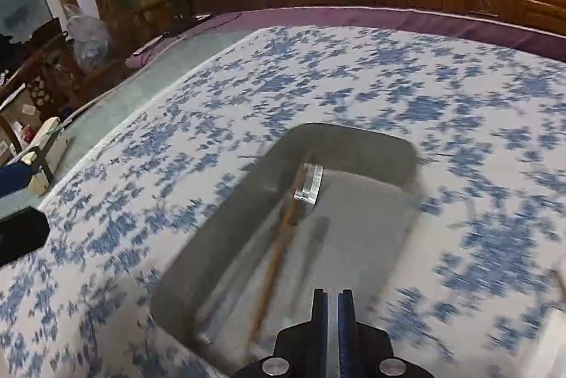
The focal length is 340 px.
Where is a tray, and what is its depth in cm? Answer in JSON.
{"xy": [349, 243], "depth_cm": 26.3}
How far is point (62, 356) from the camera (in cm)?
22.3
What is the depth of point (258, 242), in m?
0.276
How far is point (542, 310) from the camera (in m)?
0.198
